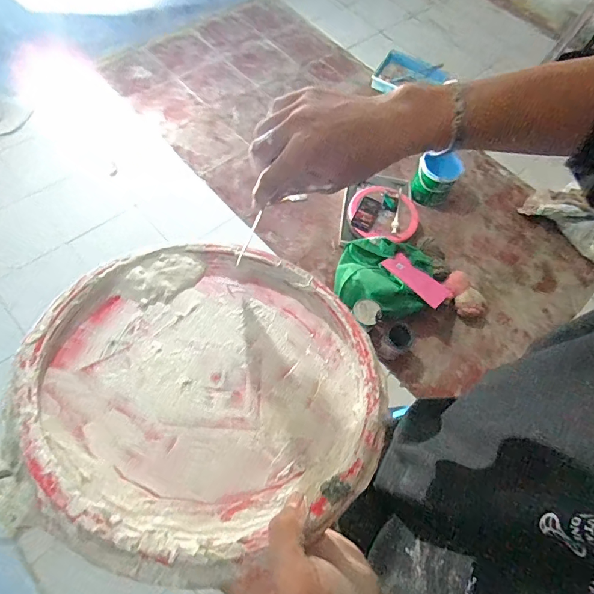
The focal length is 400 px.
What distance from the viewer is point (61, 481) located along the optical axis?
0.267m

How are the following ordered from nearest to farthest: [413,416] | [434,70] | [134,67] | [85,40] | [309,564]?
[309,564] → [413,416] → [85,40] → [134,67] → [434,70]

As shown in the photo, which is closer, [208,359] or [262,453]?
[262,453]

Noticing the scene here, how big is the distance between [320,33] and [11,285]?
2.097 m

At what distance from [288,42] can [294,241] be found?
1.360 m

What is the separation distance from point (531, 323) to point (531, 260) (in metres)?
0.351

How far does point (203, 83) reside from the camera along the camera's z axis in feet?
6.742

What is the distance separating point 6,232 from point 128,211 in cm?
48.1

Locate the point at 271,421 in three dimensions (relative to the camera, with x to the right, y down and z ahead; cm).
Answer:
(-2.2, 10.7, 34.4)

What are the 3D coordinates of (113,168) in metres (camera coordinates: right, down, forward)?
(-0.810, -0.569, 1.764)

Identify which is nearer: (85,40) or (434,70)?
(85,40)

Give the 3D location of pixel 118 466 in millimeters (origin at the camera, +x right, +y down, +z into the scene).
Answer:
(-132, 125, 295)

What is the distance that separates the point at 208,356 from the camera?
37.2 centimetres

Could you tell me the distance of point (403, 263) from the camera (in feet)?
5.185

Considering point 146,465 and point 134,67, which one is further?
point 134,67

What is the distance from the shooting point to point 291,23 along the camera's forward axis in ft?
7.781

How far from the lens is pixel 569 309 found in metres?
1.734

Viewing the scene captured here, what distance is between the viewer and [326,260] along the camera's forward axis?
166.4 cm

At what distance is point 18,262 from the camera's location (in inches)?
60.87

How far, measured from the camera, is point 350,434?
1.152ft

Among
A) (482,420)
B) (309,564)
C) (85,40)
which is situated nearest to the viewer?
(309,564)

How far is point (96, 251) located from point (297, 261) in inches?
31.47

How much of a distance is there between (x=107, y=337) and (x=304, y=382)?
0.601 ft
